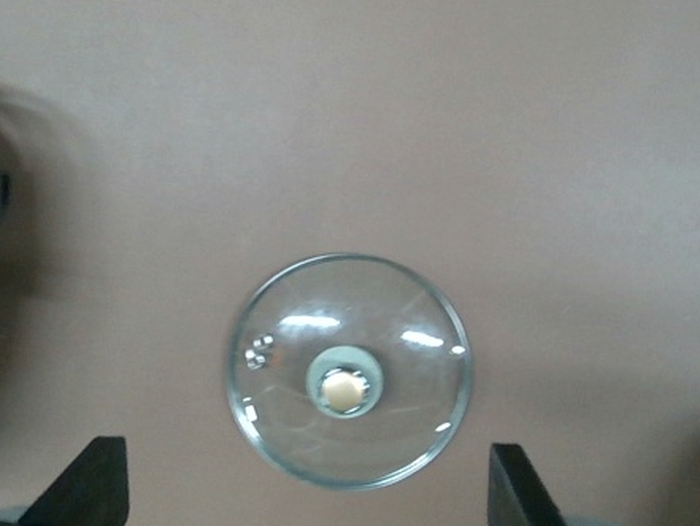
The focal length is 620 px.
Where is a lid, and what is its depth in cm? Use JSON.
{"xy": [348, 383], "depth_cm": 55.7}
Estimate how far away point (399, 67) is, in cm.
59.4
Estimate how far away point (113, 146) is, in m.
0.608
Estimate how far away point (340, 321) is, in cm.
61.3
